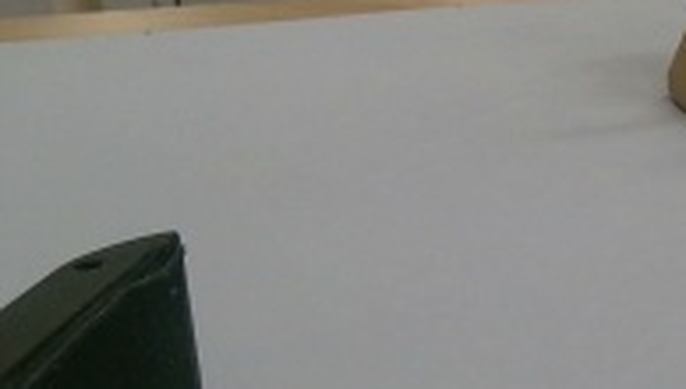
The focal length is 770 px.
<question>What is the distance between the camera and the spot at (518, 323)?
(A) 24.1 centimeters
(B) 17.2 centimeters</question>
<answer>A</answer>
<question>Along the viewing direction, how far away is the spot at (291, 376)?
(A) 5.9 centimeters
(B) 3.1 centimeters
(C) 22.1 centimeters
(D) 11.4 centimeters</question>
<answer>C</answer>
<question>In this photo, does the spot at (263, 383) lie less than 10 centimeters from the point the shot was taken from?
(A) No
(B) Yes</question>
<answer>A</answer>
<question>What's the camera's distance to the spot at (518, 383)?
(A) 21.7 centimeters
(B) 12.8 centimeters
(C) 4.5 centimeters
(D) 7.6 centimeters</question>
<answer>A</answer>
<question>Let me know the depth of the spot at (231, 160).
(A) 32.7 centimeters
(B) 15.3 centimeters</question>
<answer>A</answer>
